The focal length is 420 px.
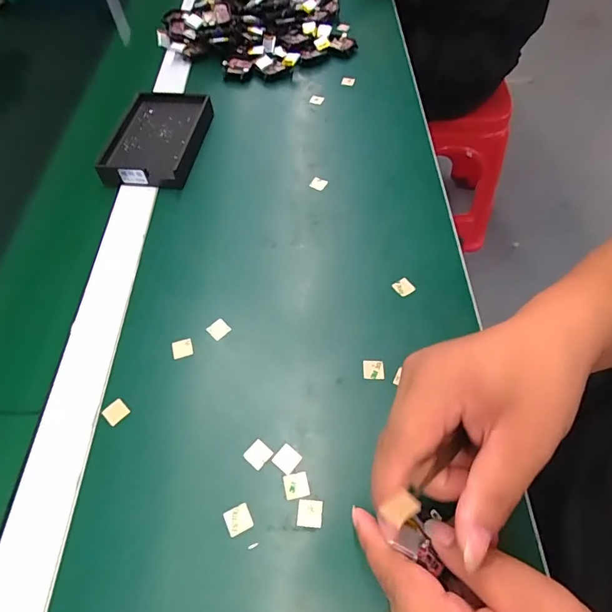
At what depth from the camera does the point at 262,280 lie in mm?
373

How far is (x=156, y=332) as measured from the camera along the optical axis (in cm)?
35.0

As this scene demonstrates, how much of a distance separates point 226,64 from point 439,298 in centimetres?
42.9

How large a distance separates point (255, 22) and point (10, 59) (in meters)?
0.916

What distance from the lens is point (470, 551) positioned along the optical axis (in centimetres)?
19.1

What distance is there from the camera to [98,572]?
25.4 cm

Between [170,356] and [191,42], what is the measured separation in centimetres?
47.7

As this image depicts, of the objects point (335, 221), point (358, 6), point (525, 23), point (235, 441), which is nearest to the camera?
point (235, 441)

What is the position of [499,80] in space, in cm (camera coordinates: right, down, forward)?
(46.4, -53.9, 101.0)

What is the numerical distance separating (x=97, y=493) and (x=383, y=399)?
0.206 metres

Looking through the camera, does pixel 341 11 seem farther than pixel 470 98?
No

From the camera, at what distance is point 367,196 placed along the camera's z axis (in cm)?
42.4

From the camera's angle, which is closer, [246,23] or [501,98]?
[246,23]

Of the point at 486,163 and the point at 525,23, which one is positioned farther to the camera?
the point at 486,163

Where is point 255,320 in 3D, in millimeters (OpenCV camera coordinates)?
(-43, 12, 354)

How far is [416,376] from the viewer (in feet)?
0.717

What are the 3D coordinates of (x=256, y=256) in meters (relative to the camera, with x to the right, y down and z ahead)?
(-0.046, -0.046, 0.390)

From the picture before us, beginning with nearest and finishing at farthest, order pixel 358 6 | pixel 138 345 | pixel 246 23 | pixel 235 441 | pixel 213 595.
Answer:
pixel 213 595
pixel 235 441
pixel 138 345
pixel 246 23
pixel 358 6

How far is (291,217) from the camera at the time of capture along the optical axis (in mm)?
416

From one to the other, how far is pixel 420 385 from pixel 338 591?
0.141 metres

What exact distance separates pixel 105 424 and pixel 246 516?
12.4 cm

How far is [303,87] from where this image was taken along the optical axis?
550 millimetres

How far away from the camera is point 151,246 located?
1.329 ft
